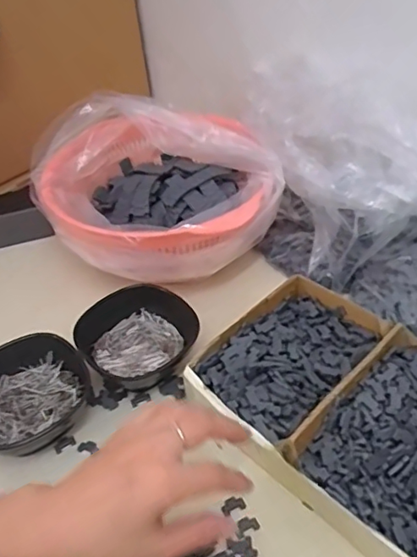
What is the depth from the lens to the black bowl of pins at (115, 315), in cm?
53.1
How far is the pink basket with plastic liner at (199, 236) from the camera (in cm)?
61.9
